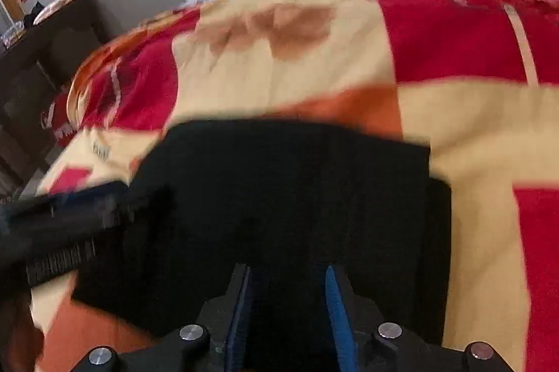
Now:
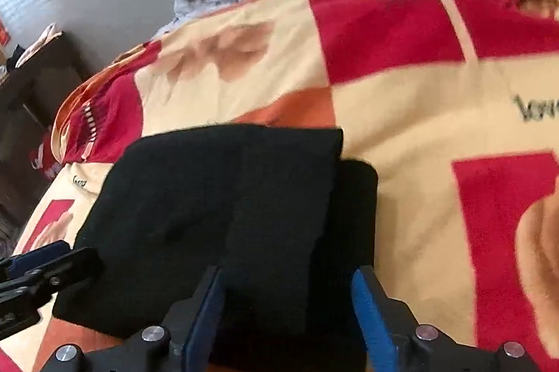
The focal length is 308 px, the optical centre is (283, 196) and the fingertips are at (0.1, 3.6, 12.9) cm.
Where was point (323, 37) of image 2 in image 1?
[390, 32]
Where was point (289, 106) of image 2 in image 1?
[354, 101]
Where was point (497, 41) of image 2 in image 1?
[556, 68]
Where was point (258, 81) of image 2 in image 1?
[318, 69]
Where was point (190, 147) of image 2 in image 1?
[257, 139]
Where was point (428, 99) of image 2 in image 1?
[492, 117]
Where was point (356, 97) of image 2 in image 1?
[423, 102]
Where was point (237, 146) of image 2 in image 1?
[311, 145]
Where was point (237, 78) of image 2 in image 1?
[293, 62]
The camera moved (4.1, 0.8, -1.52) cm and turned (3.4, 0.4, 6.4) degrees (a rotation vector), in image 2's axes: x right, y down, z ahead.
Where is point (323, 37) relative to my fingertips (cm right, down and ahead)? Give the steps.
Same point in image 1: (390, 32)
Lens distortion: too large to triangulate
Depth by eye ≈ 25.7 cm
Right of the camera ≈ 3.7 cm
Down from the camera ≈ -14.8 cm
Offset = (right, down, depth) - fingertips = (3.7, -14.8, 25.7) - (0.1, 3.6, 12.9) = (3.6, -18.4, 12.8) cm
Between the fingers? no
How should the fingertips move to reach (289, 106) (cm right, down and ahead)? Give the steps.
Same point in image 1: (354, 101)
Lens distortion: small
Corrected for the turn = (354, 101) rotated by (-3.4, -0.4, -6.4) degrees = (341, 114)
Parallax in x = 341 - 289 = 52 px
Pixels from centre = 341 - 283 = 58 px
Depth = (focal length * move right - pixels from centre * move ahead) / parallax = (308 * 4.1 - 58 * (-1.52)) / 52 = (1262.8 - (-88.16)) / 52 = 1350.96 / 52 = 26.0 cm
Right of the camera ≈ 0.5 cm
Down from the camera ≈ -7.9 cm
Offset = (right, down, depth) - fingertips = (0.5, -7.9, 26.0) - (0.1, 3.6, 12.9) = (0.4, -11.5, 13.1) cm
Between the fingers? no
